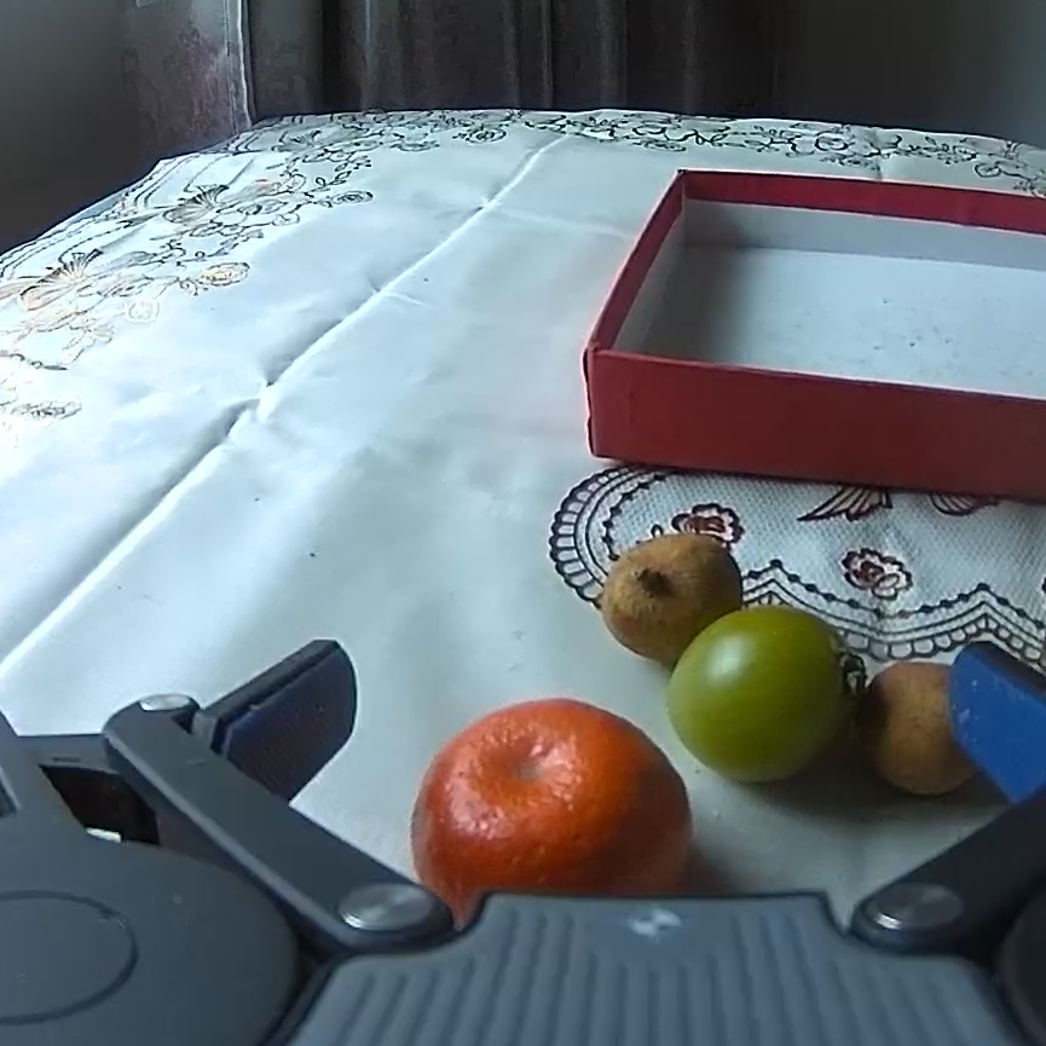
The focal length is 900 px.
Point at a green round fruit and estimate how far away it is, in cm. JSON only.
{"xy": [756, 693], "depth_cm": 15.1}
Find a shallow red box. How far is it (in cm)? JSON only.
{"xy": [784, 328], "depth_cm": 32.5}
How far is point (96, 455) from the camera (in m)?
0.254
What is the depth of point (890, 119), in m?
1.213
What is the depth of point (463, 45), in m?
0.828
